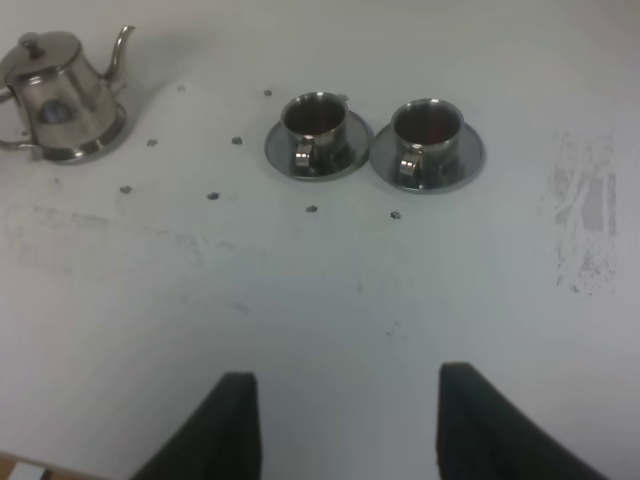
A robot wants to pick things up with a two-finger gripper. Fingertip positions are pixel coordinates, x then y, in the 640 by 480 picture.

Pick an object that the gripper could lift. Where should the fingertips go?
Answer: [[369, 152], [477, 152]]

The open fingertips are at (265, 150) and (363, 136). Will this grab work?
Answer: Yes

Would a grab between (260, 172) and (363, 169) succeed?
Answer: No

